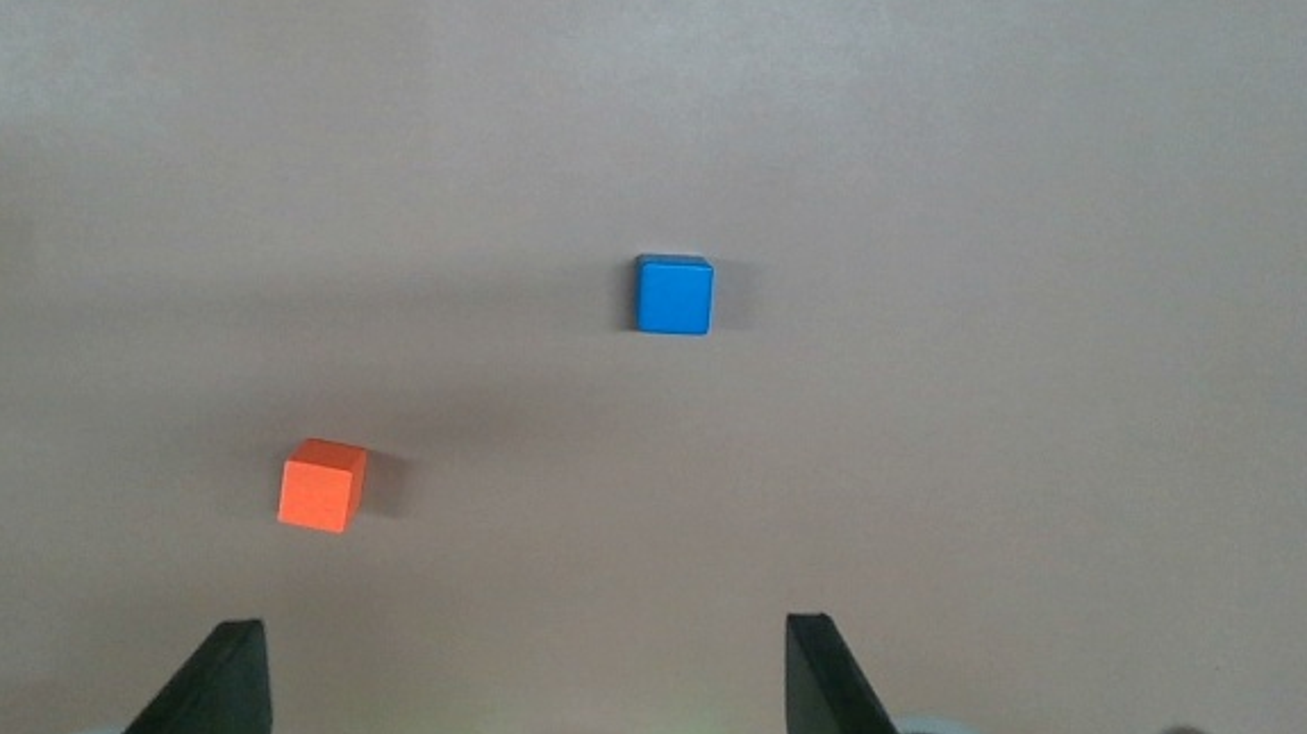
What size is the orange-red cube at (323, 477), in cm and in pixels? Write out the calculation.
Physical size ≈ 6.5 cm
Endpoints: (314, 528), (330, 441)
Apparent size = sqrt((330 - 314)^2 + (528 - 441)^2) = 88 px
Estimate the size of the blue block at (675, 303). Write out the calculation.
Physical size ≈ 5.4 cm
Endpoints: (675, 255), (675, 332)
Apparent size = 332 - 255 = 77 px
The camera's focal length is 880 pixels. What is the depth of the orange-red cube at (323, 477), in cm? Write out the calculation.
Distance = focal length * physical size / apparent size = 880 * 6.5 / 88 = 65.0 cm
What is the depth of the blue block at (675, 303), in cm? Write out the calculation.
Distance = focal length * physical size / apparent size = 880 * 5.4 / 77 = 61.7 cm
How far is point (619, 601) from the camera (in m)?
0.709
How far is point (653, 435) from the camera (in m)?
0.681
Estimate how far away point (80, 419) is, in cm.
68.3
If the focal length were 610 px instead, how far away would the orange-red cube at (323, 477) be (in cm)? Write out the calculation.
Distance = focal length * physical size / apparent size = 610 * 6.5 / 88 = 45.1 cm
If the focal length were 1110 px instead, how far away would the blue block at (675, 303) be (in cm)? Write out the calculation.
Distance = focal length * physical size / apparent size = 1110 * 5.4 / 77 = 77.8 cm
